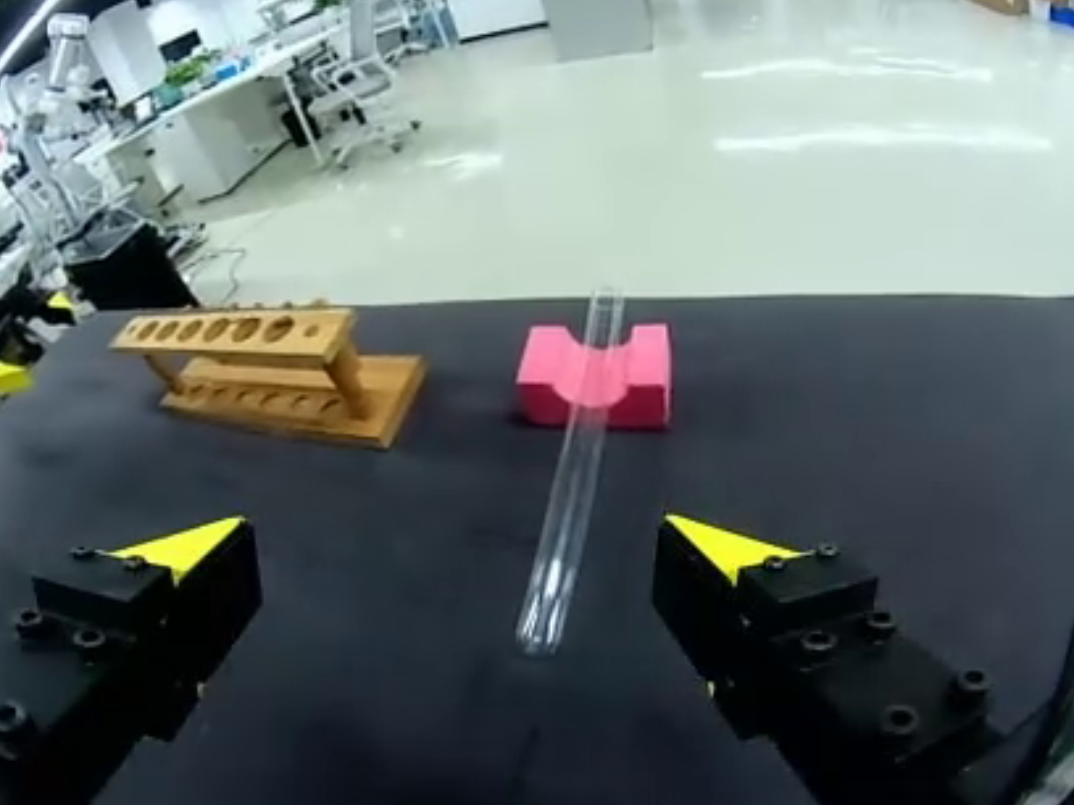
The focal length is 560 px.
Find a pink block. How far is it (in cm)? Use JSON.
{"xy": [630, 382], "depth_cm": 27.1}
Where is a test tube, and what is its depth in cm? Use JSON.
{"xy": [562, 545], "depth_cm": 25.1}
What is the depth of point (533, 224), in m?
2.056
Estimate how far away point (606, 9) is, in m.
3.149
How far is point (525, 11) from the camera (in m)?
4.482
